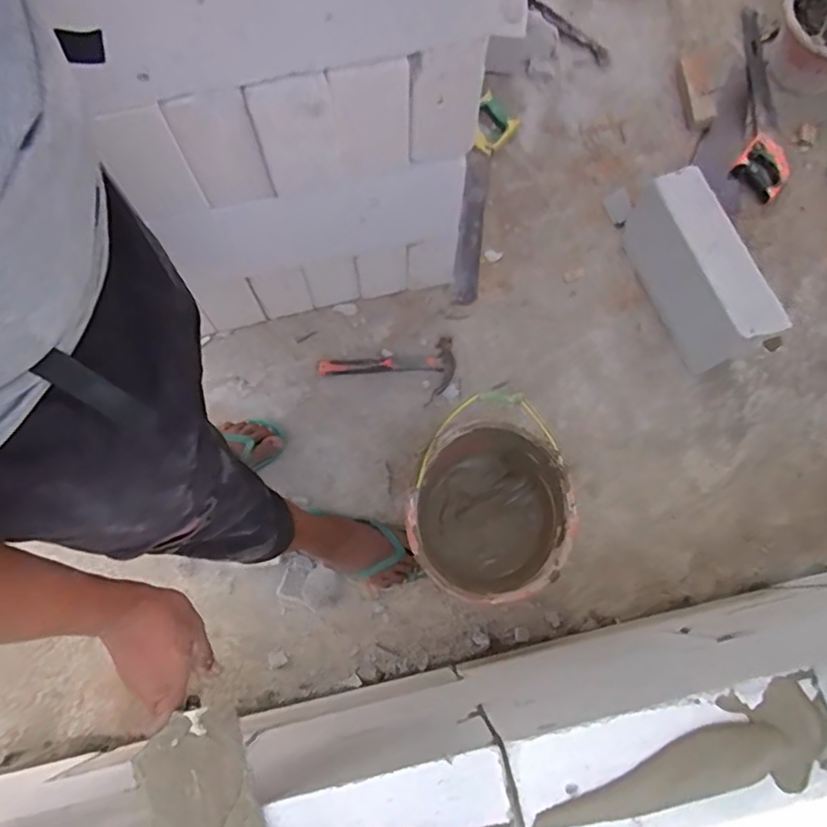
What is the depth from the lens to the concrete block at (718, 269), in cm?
114.4
